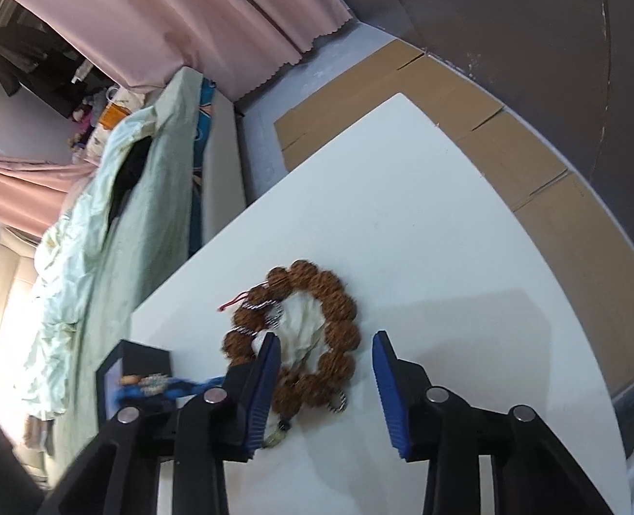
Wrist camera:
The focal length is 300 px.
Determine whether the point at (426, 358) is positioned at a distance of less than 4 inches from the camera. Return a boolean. false
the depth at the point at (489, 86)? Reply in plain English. 25.1 inches or so.
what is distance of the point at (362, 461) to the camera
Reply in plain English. The depth is 5.4 inches.
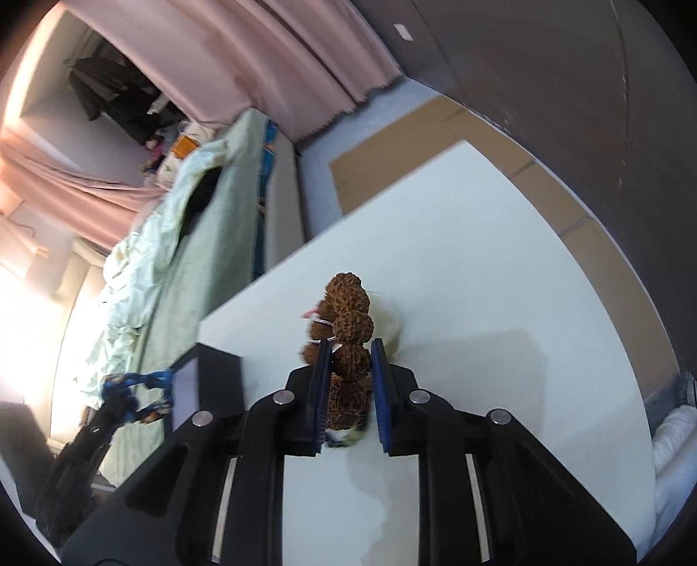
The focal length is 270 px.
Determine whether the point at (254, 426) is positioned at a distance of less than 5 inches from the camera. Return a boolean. true
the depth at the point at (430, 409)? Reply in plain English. 2.8 inches or so.
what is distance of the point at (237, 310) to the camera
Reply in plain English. The depth is 13.1 inches.
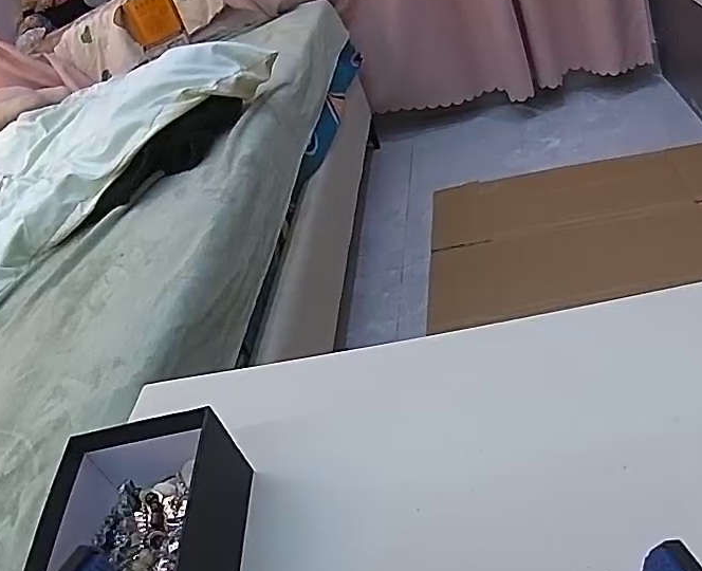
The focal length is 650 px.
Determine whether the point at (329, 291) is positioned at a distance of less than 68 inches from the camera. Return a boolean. true
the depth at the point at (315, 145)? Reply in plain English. 46.4 inches or so.
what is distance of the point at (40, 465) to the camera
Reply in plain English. The depth is 18.6 inches.
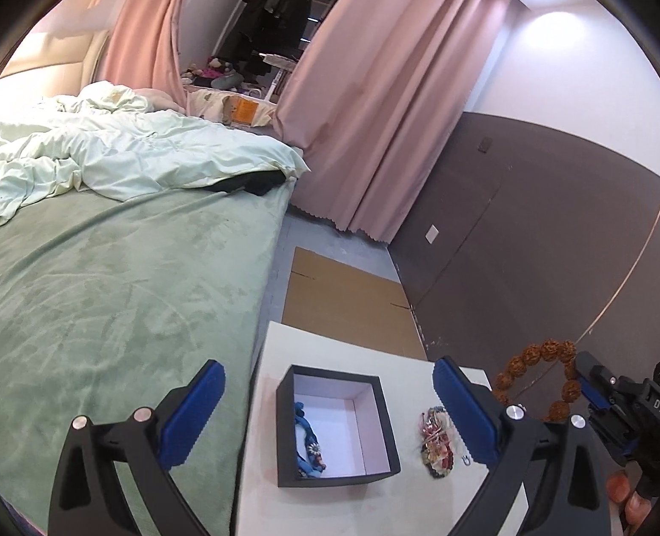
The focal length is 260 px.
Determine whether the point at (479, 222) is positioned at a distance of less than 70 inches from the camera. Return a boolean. true
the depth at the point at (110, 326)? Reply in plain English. 9.0 inches or so.
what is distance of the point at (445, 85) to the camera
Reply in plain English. The depth is 48.4 inches.
